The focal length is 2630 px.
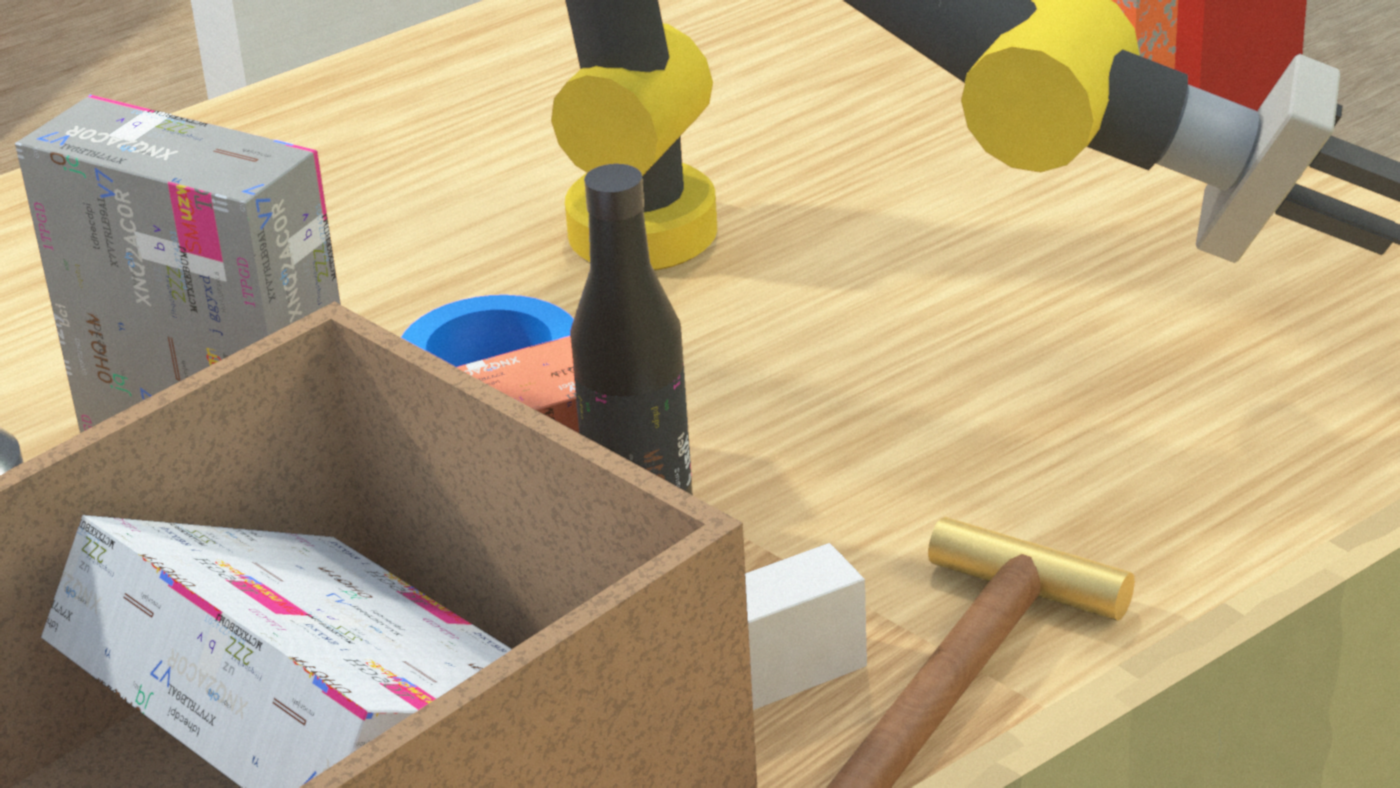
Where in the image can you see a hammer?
(978, 634)

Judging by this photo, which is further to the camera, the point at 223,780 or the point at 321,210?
the point at 321,210

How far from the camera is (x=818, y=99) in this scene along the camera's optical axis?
1.921 meters

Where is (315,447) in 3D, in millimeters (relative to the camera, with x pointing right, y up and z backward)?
(-205, -29, -1402)

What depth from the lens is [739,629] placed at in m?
1.237

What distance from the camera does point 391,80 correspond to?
6.507ft

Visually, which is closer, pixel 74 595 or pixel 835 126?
pixel 74 595

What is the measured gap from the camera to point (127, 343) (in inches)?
58.89

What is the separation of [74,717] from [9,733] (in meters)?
0.038

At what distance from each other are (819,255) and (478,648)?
0.523 metres

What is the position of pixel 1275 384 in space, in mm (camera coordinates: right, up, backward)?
(346, 6, -1582)

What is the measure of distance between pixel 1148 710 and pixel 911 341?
0.737 meters

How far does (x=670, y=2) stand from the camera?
2.071 meters

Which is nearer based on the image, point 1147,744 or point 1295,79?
point 1147,744

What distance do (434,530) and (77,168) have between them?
283 mm

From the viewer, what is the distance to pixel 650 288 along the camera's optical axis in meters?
1.384

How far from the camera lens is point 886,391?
159.9 cm

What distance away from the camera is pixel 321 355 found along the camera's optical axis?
4.528 ft
